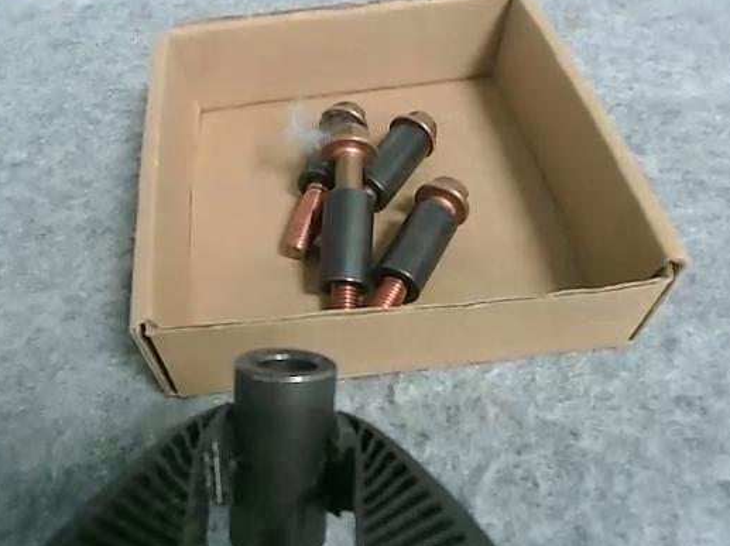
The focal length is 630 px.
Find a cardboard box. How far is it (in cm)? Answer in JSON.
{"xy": [564, 257], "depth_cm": 23.5}
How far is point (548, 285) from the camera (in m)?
0.228
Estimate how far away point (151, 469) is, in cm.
10.4
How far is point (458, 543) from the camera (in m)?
0.090
